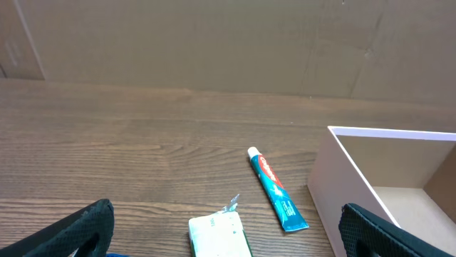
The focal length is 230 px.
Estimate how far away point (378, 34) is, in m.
0.546
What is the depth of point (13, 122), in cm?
41.7
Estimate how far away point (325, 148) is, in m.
0.289
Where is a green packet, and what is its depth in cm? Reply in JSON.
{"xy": [216, 229], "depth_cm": 24.0}
